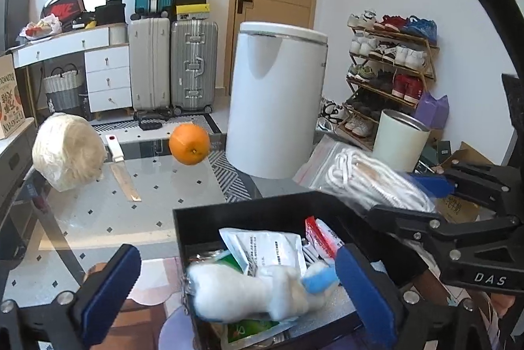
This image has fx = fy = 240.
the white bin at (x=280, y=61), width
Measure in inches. 5 in
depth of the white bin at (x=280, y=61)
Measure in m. 0.28 m
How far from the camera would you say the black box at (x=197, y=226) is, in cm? 19 cm
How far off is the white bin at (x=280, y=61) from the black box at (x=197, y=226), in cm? 22 cm
